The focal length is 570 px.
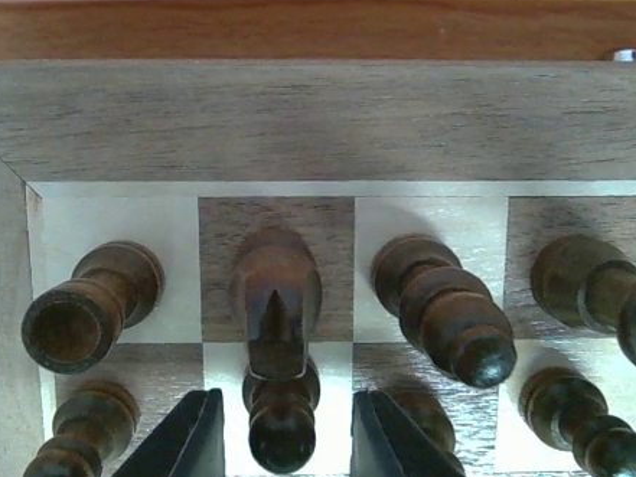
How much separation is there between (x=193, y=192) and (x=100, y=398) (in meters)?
0.044

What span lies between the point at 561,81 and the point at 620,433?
64 mm

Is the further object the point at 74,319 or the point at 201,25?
the point at 201,25

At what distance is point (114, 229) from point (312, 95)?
0.153 ft

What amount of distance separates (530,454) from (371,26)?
0.330 ft

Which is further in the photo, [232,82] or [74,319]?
[232,82]

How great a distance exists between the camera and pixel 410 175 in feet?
0.364

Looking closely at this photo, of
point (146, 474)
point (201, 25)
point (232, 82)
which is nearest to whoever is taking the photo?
point (146, 474)

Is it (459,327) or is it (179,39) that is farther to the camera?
(179,39)

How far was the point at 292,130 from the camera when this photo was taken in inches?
4.25

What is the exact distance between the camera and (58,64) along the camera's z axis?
0.103 meters

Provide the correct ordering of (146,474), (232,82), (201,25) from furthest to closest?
(201,25) → (232,82) → (146,474)

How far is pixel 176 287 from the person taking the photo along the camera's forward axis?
0.366 feet

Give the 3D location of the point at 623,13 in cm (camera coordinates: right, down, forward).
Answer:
(7.1, -5.2, 13.3)

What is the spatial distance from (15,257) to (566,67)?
0.114 metres

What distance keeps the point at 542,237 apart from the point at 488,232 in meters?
0.011

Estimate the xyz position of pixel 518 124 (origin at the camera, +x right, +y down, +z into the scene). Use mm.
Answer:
(39, -22, 111)

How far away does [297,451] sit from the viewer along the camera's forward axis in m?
0.090

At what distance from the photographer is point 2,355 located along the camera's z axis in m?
0.111

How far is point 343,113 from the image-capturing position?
108 mm

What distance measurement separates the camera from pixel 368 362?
0.117 metres

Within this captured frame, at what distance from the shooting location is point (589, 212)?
0.377ft

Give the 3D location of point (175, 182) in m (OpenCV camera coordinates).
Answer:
(-0.028, -0.011, 0.108)
